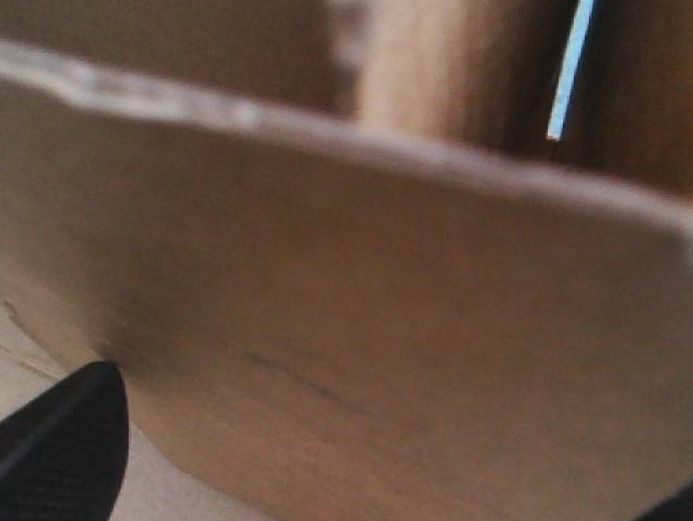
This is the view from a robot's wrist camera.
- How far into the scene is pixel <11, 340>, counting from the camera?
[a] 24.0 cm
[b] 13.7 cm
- [a] 24.0 cm
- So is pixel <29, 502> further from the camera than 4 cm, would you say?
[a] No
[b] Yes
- [b] Yes
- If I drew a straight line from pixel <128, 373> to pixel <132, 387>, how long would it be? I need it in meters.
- 0.008 m
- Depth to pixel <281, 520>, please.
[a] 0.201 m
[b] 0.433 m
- [a] 0.201 m
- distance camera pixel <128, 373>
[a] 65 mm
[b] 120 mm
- [b] 120 mm
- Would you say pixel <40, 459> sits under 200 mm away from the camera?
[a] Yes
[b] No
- [a] Yes
